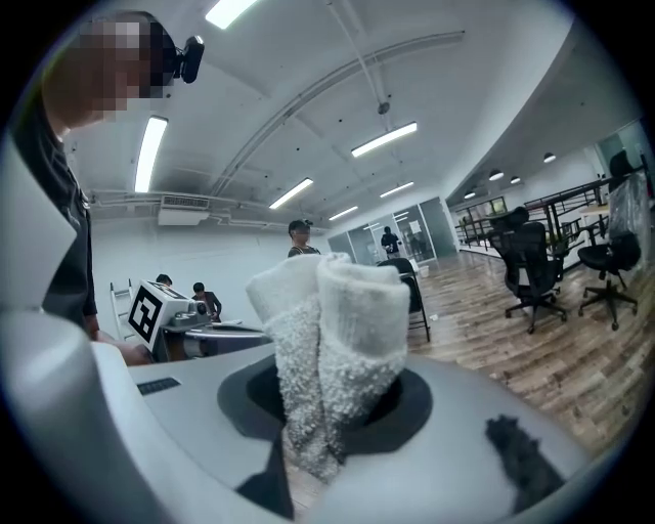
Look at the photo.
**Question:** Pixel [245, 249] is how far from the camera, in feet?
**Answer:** Around 12.7 ft

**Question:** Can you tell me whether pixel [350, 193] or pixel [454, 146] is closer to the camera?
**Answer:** Pixel [454, 146]

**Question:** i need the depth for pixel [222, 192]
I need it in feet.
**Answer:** Around 10.3 ft

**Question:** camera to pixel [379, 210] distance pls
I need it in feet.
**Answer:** Around 17.9 ft

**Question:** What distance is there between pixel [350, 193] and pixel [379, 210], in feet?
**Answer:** Around 4.1 ft

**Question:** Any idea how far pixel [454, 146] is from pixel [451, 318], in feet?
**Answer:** Around 13.5 ft

